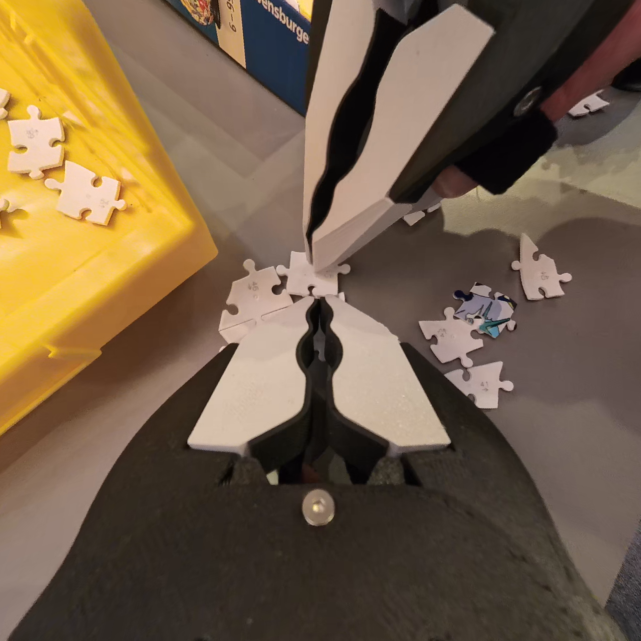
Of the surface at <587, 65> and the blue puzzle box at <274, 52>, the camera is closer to the surface at <587, 65>.
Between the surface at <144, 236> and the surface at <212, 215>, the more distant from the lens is the surface at <212, 215>.
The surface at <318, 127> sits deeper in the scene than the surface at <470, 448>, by 0.042 m.
